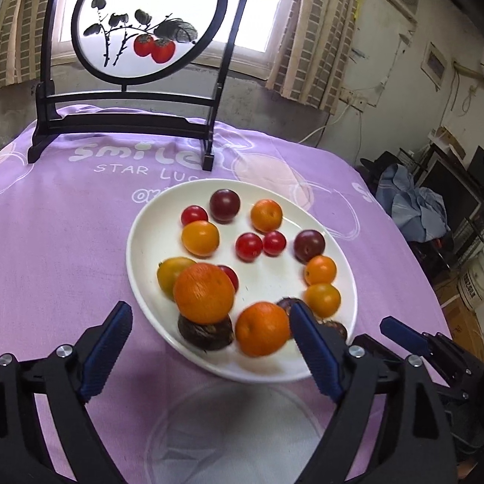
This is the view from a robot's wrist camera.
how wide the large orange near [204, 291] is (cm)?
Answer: 4.1 cm
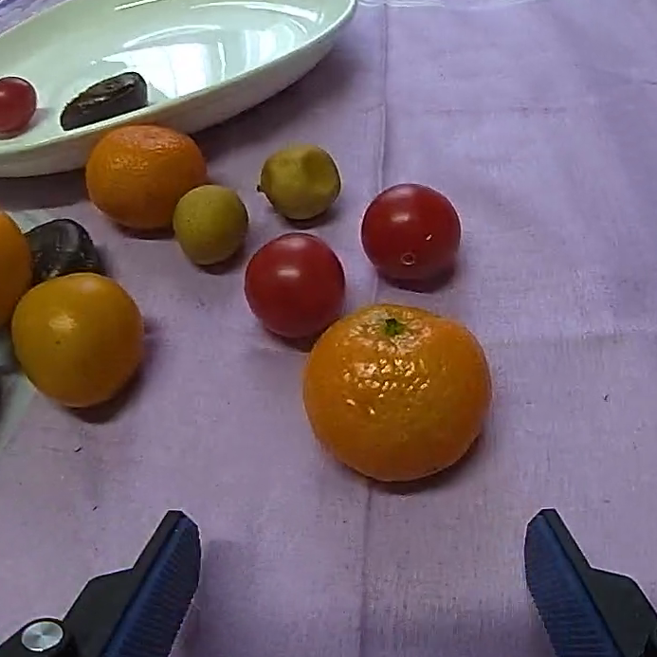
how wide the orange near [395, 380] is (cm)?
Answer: 4.2 cm
